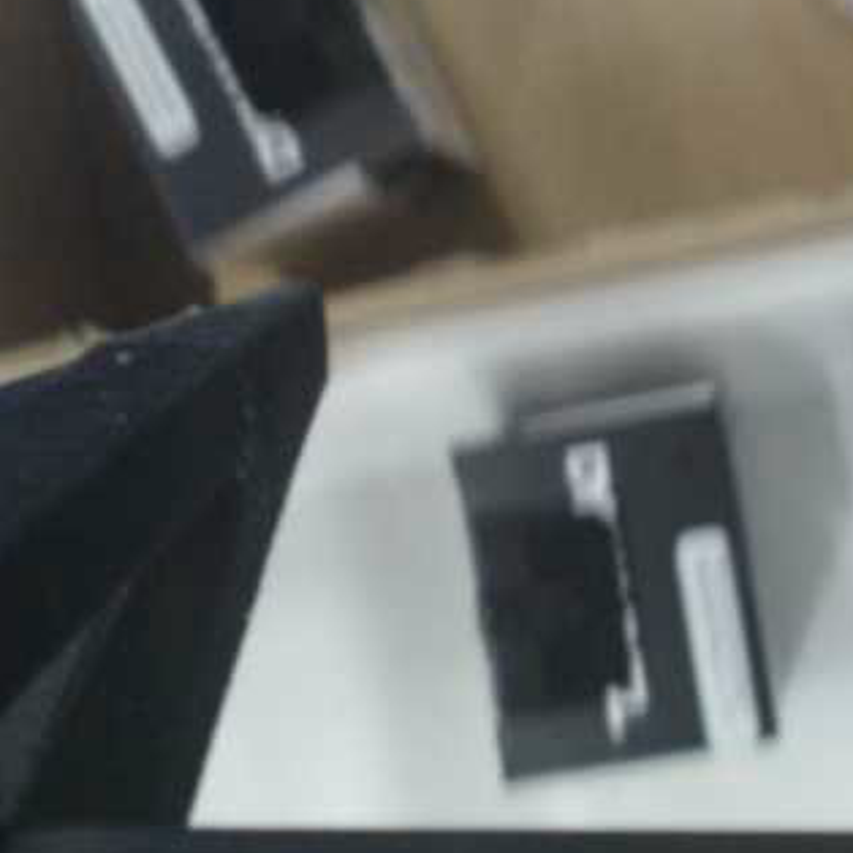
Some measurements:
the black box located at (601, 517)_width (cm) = 4.6
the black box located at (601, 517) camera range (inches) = 11.8
